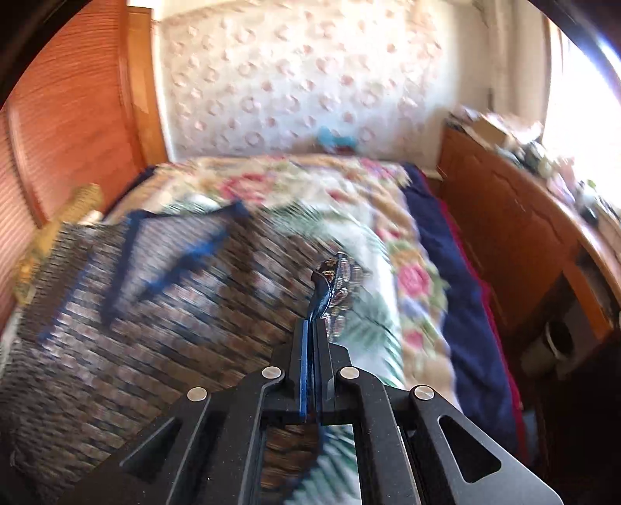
1. Would the surface at (268, 124) be more than 700 millimetres from the camera in this shot? Answer in JSON.
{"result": true}
2. Which is closest to the camera between the floral quilt at pixel (411, 279) and the shirt at pixel (155, 291)? Answer in JSON.
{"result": "shirt"}
3. If you measured from the camera, how much farther would the surface at (162, 242) be than the surface at (400, 418), in millimetres? Answer in JSON.
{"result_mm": 248}
4. How far from the camera would you say the dark blue blanket at pixel (458, 291) is, in millimetres? Answer in JSON.
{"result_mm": 571}
